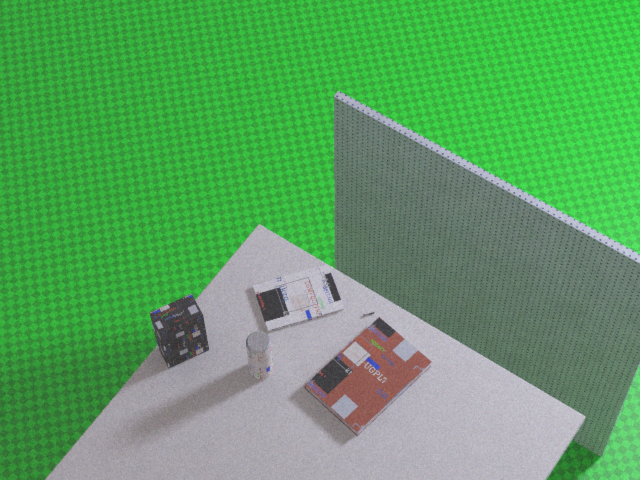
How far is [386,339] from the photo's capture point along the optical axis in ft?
10.289

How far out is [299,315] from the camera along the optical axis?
10.444 ft

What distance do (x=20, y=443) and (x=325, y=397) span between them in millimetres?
1253

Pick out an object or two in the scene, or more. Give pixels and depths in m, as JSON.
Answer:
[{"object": "can", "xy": [259, 355], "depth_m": 3.009}, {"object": "book", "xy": [368, 376], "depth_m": 3.090}]

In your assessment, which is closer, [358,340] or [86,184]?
[358,340]

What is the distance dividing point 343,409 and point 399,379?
0.462ft

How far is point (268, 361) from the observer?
3.052 metres

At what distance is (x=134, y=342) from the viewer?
412.1 cm

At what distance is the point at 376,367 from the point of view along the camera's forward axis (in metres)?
3.101

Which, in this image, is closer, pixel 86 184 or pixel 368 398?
pixel 368 398

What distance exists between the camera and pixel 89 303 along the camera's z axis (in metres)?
4.190

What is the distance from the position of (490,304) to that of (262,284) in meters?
0.712

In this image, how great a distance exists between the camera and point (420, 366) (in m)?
3.101

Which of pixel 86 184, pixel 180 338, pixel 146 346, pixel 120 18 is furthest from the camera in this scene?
pixel 120 18

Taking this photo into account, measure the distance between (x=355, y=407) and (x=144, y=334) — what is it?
4.049 ft

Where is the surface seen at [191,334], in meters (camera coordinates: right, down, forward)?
(-0.276, 0.203, 3.054)

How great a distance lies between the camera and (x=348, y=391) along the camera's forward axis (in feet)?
10.077

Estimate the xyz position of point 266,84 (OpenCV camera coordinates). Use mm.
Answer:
(-173, -503, 4604)
